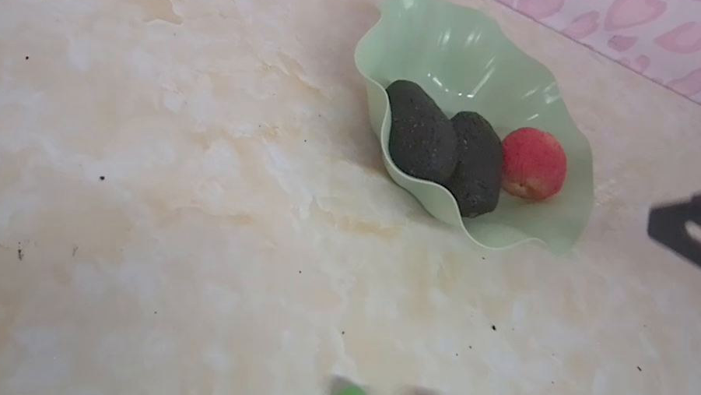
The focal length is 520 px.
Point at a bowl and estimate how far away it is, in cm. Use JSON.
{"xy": [432, 42], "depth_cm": 46.7}
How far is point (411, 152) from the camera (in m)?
0.38
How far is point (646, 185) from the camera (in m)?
0.59
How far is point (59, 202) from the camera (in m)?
0.29
